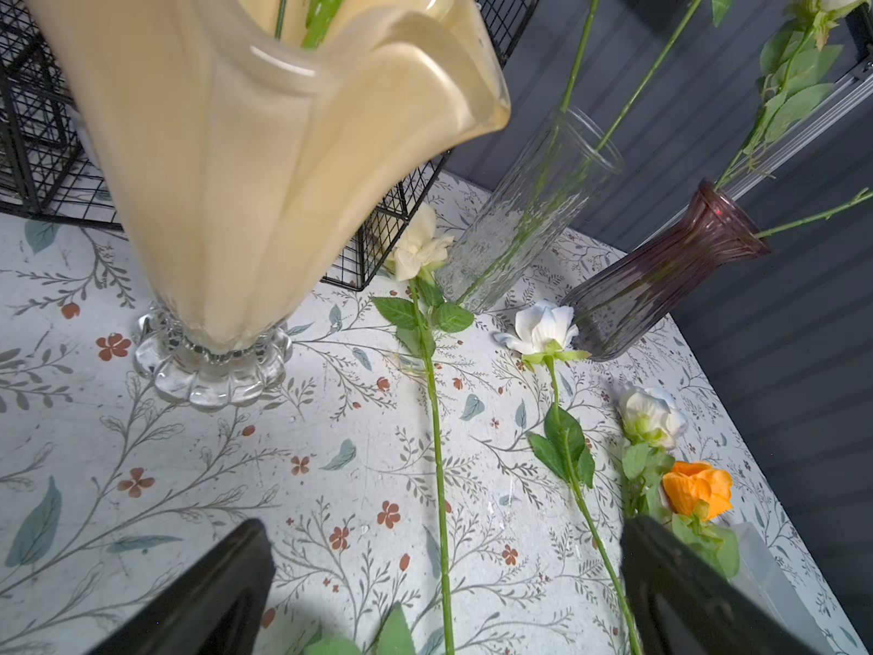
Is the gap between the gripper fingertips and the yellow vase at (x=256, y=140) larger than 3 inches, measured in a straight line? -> yep
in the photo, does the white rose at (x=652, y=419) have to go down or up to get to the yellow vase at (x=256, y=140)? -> up
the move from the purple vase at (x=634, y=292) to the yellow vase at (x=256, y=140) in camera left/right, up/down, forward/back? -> left by 10.9 inches, up by 0.2 inches and back by 13.5 inches
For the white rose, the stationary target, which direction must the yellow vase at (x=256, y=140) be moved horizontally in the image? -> right
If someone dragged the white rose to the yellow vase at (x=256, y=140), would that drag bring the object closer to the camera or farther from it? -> closer
